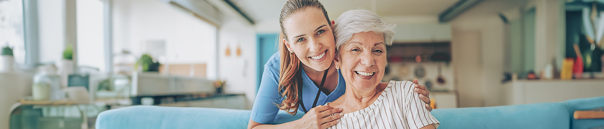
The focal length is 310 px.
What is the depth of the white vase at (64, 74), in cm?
312.1
